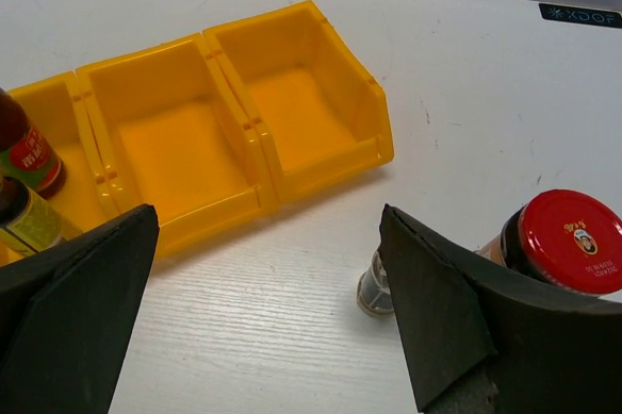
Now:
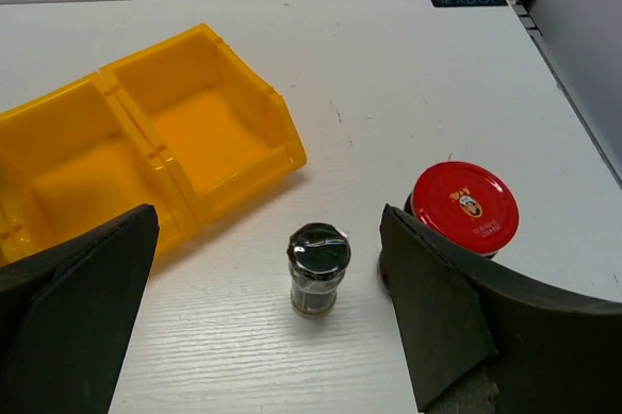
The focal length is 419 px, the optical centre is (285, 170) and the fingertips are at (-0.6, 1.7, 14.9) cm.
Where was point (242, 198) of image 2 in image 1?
[324, 184]
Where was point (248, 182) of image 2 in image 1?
[334, 170]
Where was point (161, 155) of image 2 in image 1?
[256, 128]
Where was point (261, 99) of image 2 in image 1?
[359, 88]
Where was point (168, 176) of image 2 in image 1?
[260, 149]
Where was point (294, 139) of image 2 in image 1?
[386, 134]
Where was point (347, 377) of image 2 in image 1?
[404, 382]
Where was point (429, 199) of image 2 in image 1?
[541, 225]
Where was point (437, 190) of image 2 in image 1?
[550, 218]
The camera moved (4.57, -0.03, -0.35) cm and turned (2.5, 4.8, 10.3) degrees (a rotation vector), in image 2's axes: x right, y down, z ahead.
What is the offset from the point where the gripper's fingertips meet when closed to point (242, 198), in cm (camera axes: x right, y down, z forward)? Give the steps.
In image 1: (324, 184)
Lens distortion: small
Corrected for the turn = (324, 184) rotated by (-2.5, -4.8, -10.3) degrees = (293, 198)
Parallax in x = 293 - 242 = 51 px
Pixels from centre = 293 - 285 = 8 px
Depth = (focal length * move right - pixels from centre * move ahead) / parallax = (419 * 4.57 - 8 * (-0.35)) / 51 = (1914.83 - (-2.8)) / 51 = 1917.63 / 51 = 37.6 cm
Right of the camera = (x - centre x) * depth / focal length = (242 - 285) * 37.6 / 419 = -3.9 cm
Down from the camera = (y - centre y) * depth / focal length = (198 - 170) * 37.6 / 419 = 2.5 cm
Offset = (right, down, depth) - fingertips = (-3.9, 2.5, 37.6) - (-0.6, 1.7, 14.9) = (-3.3, 0.8, 22.7) cm
Is that point where the fingertips would close? no
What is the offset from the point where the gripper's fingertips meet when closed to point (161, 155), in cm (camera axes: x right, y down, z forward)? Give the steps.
In image 1: (256, 128)
Lens distortion: small
Corrected for the turn = (256, 128) rotated by (-2.5, -4.8, -10.3) degrees = (215, 155)
Parallax in x = 215 - 161 = 54 px
Pixels from centre = 215 - 285 = -70 px
Depth = (focal length * move right - pixels from centre * move ahead) / parallax = (419 * 4.57 - (-70) * (-0.35)) / 54 = (1914.83 - 24.5) / 54 = 1890.33 / 54 = 35.0 cm
Right of the camera = (x - centre x) * depth / focal length = (161 - 285) * 35.0 / 419 = -10.4 cm
Down from the camera = (y - centre y) * depth / focal length = (155 - 170) * 35.0 / 419 = -1.3 cm
Offset = (right, down, depth) - fingertips = (-10.4, -1.3, 35.0) - (-0.6, 1.7, 14.9) = (-9.8, -3.0, 20.1) cm
Is that point where the fingertips would close? no
